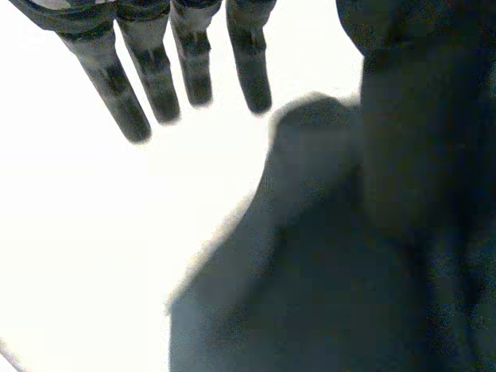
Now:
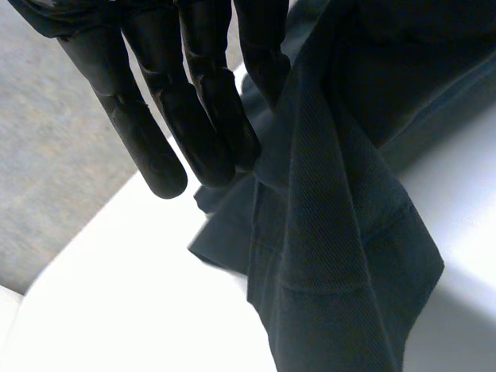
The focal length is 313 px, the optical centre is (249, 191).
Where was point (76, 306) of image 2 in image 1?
out of view
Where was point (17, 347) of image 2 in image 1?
out of view
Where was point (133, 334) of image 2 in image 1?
out of view
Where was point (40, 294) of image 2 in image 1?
out of view
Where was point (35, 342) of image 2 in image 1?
out of view
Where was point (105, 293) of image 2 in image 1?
out of view
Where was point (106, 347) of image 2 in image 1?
out of view
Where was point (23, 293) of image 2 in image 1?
out of view
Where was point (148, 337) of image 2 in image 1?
out of view
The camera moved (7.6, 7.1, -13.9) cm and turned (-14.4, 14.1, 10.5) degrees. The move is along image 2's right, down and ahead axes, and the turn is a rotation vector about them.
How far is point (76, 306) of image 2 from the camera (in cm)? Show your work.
In image 1: out of view, so can't triangulate
Depth by eye: about 40.4 cm
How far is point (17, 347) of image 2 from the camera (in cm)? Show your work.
In image 1: out of view, so can't triangulate
Depth by eye: about 44.2 cm
